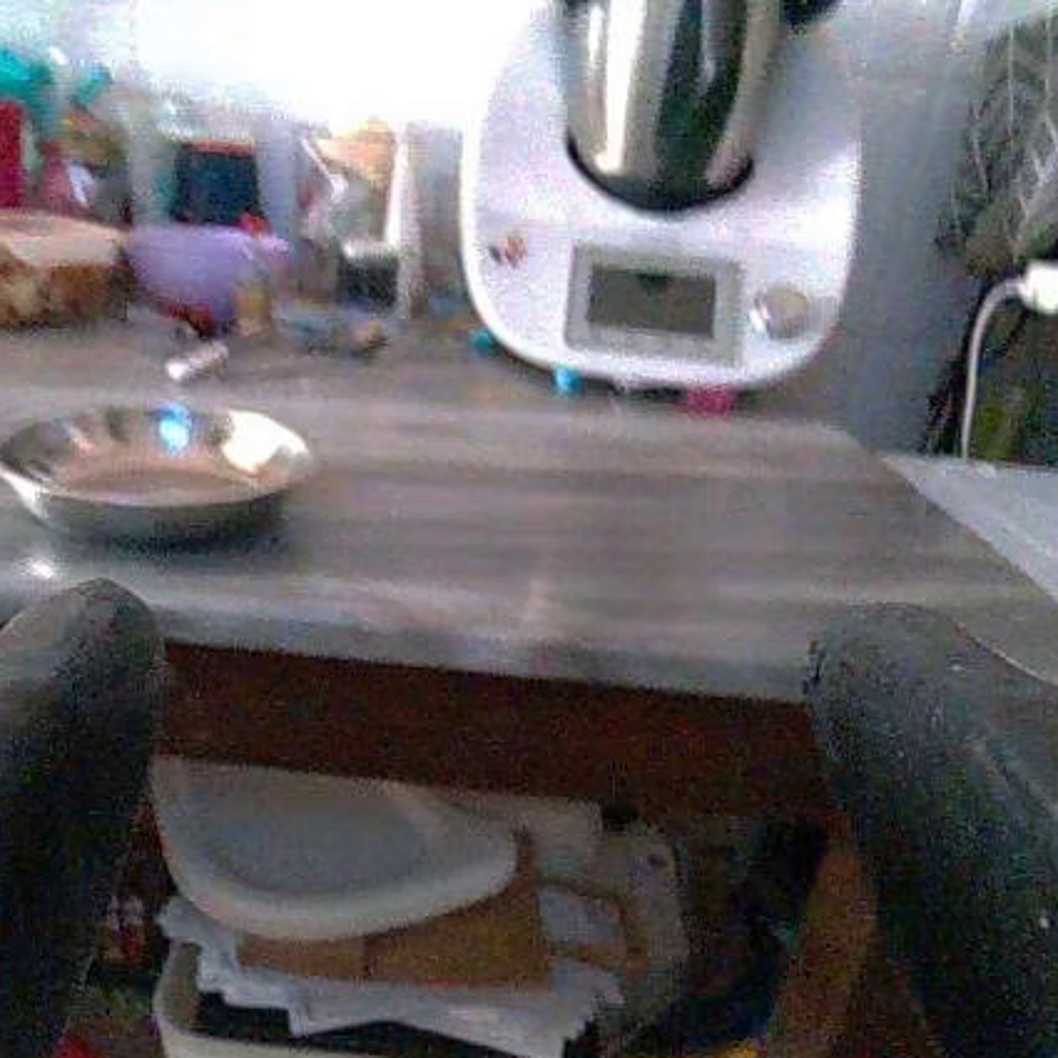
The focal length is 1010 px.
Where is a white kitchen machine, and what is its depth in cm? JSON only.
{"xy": [665, 148], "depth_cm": 72.2}
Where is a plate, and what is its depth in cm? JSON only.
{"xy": [145, 474], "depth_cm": 47.9}
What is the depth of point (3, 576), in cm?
37.7
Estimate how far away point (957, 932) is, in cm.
7.5
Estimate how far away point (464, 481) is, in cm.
51.6
